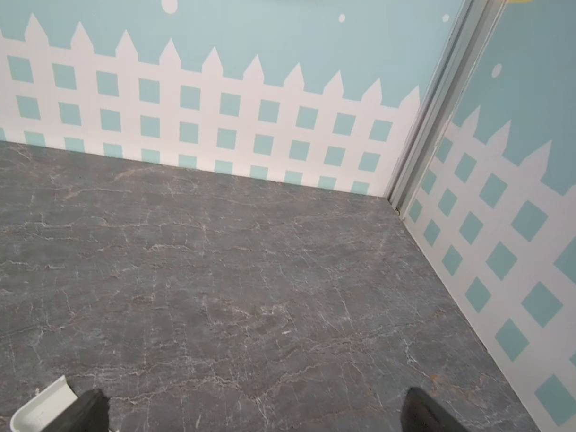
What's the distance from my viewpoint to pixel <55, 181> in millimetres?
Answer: Somewhere near 375 mm.
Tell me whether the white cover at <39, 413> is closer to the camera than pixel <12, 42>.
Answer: Yep.
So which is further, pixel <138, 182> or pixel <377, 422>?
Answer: Pixel <138, 182> is deeper.
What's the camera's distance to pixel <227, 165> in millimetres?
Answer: 528 mm, roughly.
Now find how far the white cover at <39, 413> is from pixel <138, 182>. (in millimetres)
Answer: Straight line: 290 mm.
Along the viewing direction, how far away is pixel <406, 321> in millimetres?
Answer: The camera is 322 mm from pixel <406, 321>.
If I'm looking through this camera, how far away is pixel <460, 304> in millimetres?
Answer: Maybe 424 mm.
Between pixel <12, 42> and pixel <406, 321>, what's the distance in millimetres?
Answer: ~594 mm
